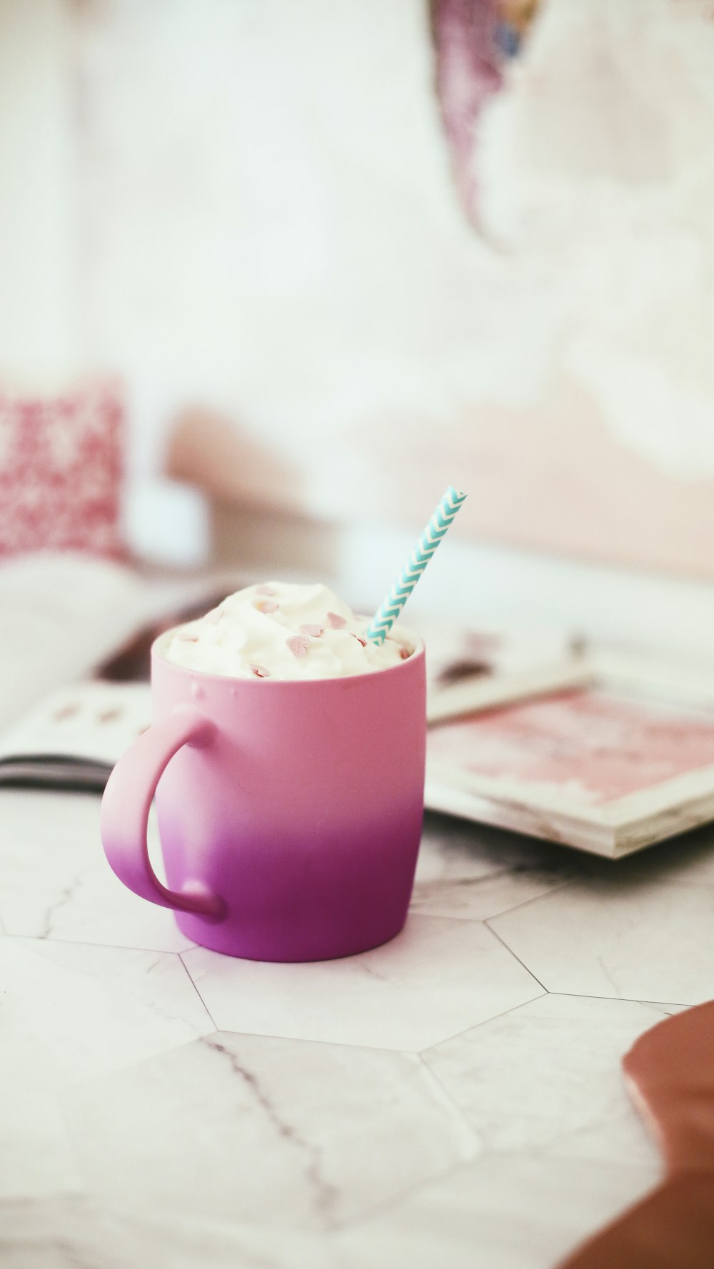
- Sanity check: how long is the whipped cream topping really?
A) 3 inches
B) 6 inches
- A
- What's the depth of the mug handle in this frame?
A) 20 inches
B) 71 inches
C) 37 inches
- A
- What's the span of the mug rim along its longest direction?
A) 7 inches
B) 3 inches
- B
- Estimate how far from the lens the whipped cream topping is.
A) 41 inches
B) 21 inches
C) 11 inches
D) 80 inches
- B
- narrower than 6 inches, the pink mug located at (277, 807)?
A) Yes
B) No
- A
